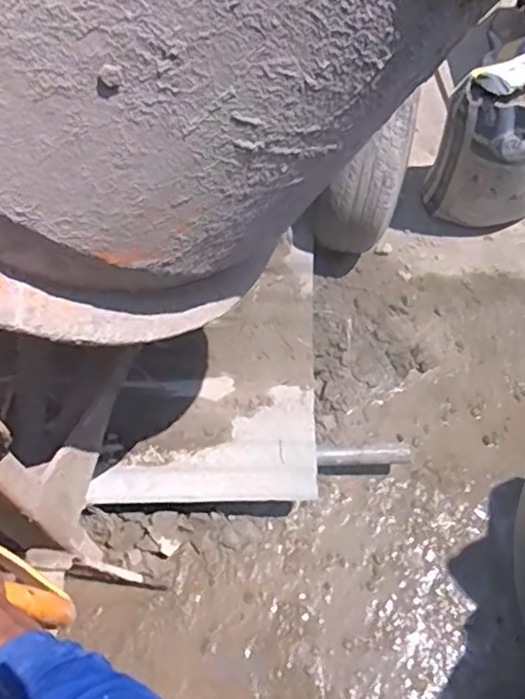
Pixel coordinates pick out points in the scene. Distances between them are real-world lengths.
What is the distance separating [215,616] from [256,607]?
0.090 meters

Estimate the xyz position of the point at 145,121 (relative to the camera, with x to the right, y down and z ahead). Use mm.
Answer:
(-95, -186, 538)

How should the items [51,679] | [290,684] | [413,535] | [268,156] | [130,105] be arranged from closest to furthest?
[51,679] < [130,105] < [268,156] < [290,684] < [413,535]

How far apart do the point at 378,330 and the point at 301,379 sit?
279 mm

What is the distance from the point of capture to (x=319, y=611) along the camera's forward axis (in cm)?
140.7

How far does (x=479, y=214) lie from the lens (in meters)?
1.796

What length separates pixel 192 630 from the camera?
1.381 m

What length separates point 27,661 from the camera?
0.449 meters

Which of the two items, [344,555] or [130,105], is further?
[344,555]

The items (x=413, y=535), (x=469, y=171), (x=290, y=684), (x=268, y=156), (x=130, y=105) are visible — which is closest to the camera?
(x=130, y=105)

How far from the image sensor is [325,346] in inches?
66.56

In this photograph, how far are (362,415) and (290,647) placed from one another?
56.3 cm

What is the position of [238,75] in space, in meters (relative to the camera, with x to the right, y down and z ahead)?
(-0.019, -0.222, 0.529)

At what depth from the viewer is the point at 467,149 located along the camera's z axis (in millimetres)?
1645

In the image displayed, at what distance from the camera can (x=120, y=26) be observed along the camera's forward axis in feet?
1.574

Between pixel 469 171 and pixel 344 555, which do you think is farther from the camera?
pixel 469 171

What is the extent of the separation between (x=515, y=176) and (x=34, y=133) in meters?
1.436

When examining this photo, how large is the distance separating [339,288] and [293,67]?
124.7cm

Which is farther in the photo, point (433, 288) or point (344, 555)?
point (433, 288)

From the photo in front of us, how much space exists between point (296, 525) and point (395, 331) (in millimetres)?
594

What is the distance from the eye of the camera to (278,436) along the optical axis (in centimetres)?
149.8

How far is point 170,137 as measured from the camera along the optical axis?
556mm

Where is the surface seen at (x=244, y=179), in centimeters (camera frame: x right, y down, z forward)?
(-1.7, -16.3, 62.9)
